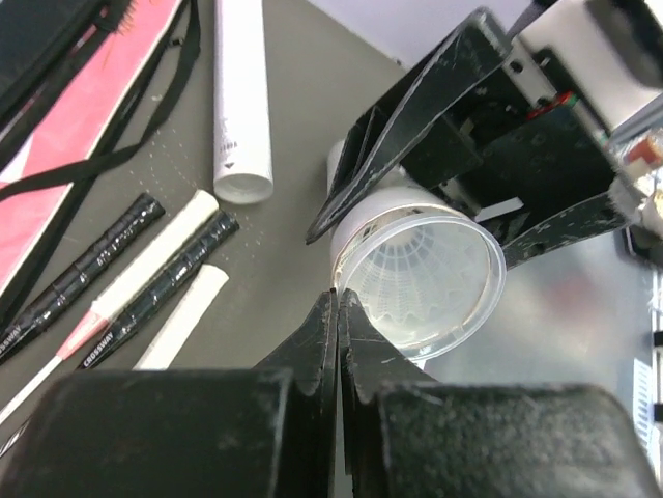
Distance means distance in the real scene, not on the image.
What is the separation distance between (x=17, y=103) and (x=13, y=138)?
0.129 feet

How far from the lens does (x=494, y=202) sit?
0.236 meters

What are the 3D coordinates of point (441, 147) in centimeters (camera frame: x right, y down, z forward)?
(5.6, -5.4, 21.5)

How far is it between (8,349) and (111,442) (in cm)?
40.1

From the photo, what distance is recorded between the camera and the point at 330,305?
0.128 metres

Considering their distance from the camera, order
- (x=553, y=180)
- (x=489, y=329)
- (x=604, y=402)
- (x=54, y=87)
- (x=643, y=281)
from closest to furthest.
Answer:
1. (x=604, y=402)
2. (x=553, y=180)
3. (x=54, y=87)
4. (x=489, y=329)
5. (x=643, y=281)

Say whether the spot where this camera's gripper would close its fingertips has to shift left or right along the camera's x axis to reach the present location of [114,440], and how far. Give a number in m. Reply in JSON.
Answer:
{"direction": "left", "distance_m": 0.018}

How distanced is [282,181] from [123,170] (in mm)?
178

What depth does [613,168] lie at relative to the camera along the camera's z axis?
6.74 inches

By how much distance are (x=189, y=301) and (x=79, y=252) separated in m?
0.117

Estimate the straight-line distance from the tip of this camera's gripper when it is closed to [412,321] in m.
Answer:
0.032

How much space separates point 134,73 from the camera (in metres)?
0.477

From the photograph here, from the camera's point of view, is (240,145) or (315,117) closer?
(240,145)

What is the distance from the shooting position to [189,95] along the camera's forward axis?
0.506 m

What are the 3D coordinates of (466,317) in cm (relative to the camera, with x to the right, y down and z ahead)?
(5.1, 2.7, 15.9)

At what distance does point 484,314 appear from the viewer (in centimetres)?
15.6

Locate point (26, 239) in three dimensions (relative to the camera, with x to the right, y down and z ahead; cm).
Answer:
(-28.7, -1.0, 37.0)

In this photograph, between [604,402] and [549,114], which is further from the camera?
[549,114]

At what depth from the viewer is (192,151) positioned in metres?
0.478

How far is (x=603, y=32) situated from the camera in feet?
0.506

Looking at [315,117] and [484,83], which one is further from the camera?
[315,117]

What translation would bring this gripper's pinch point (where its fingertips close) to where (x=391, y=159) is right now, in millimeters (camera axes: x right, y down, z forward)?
(24, -60, 35)

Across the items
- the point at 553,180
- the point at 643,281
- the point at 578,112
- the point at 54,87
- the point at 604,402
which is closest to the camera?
the point at 604,402

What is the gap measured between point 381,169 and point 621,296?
67.4 centimetres

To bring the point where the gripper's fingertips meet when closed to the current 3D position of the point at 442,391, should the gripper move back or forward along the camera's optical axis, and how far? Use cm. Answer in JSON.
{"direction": "back", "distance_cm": 11.6}

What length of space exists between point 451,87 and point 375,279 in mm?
86

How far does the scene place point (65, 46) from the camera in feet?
1.485
